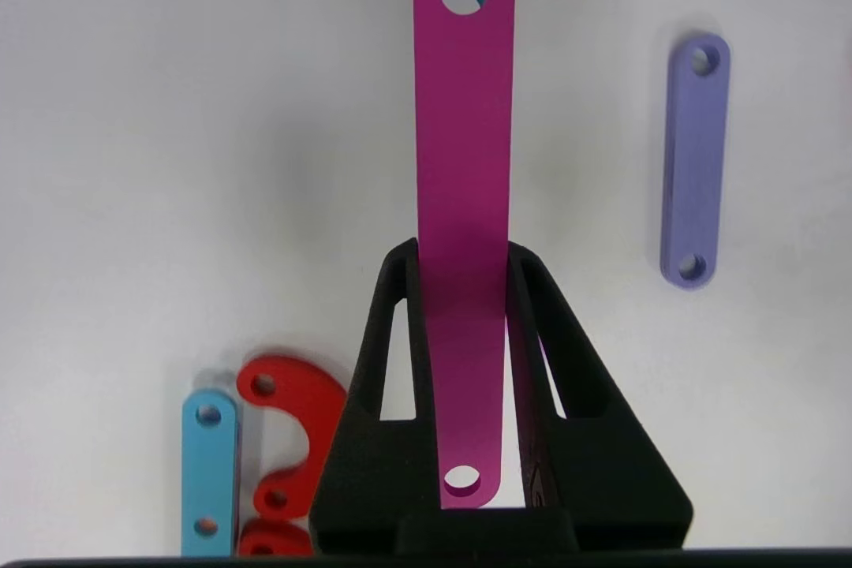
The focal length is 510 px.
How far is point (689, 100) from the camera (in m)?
0.173
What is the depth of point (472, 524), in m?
0.060
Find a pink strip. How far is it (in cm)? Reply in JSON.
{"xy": [463, 158], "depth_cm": 11.0}
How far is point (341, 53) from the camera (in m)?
0.174
